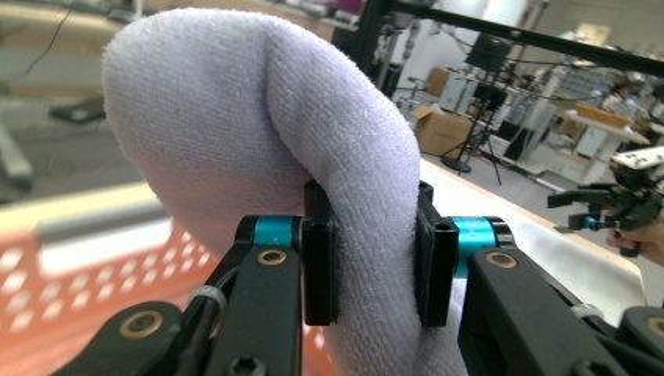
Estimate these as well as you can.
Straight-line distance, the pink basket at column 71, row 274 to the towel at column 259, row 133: 0.218 meters.
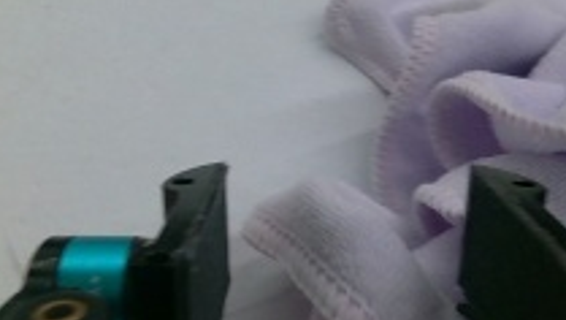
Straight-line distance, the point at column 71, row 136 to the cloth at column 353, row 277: 0.102 meters.
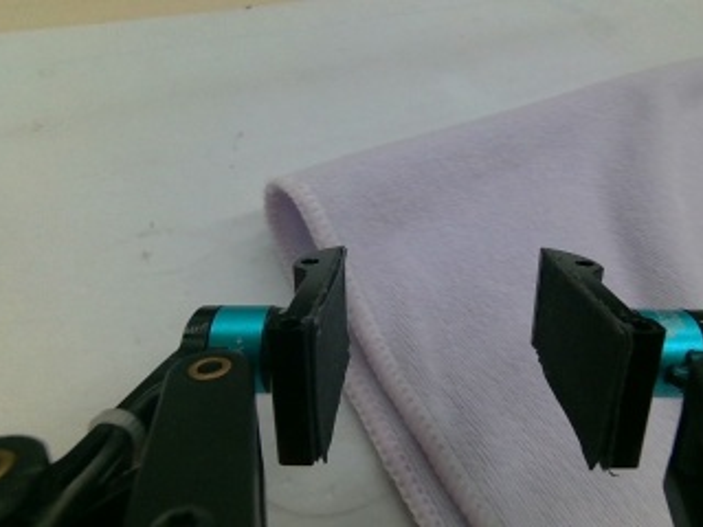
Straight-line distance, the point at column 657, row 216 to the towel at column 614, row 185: 0.021 meters.
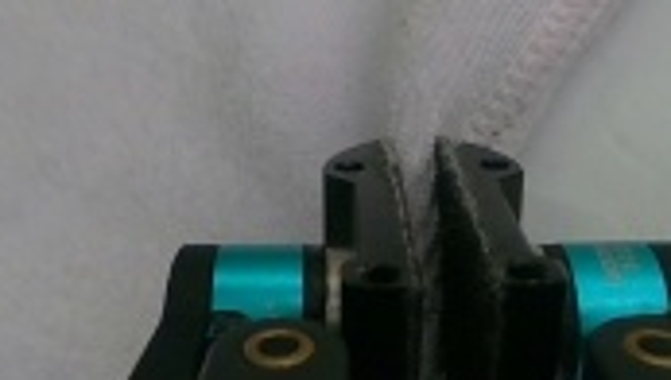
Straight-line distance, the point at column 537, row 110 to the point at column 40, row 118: 0.086 meters.
